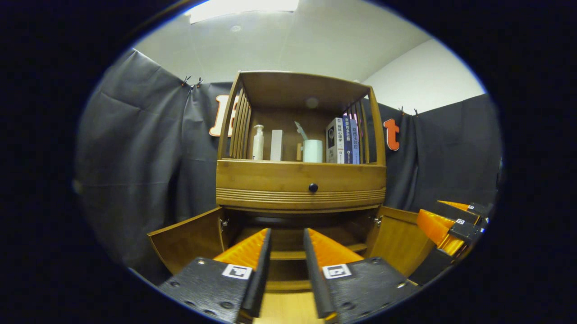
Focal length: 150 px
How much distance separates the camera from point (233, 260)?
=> Around 2.8 inches.
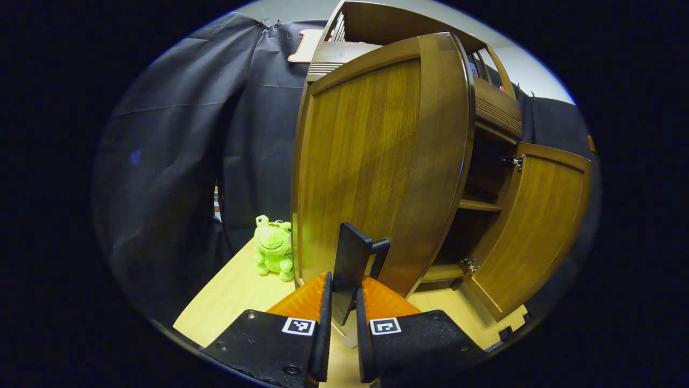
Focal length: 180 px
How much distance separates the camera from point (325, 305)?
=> Around 3.2 inches.
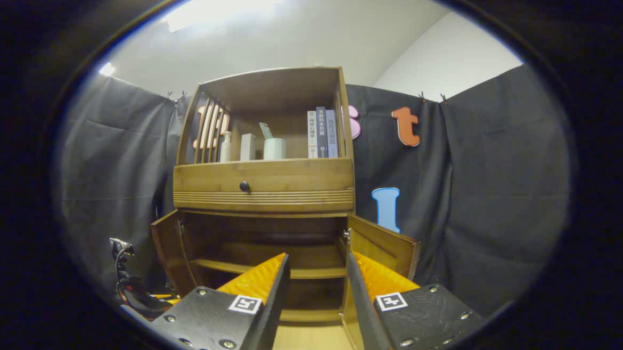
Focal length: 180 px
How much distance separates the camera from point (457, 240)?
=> Around 23.8 inches.
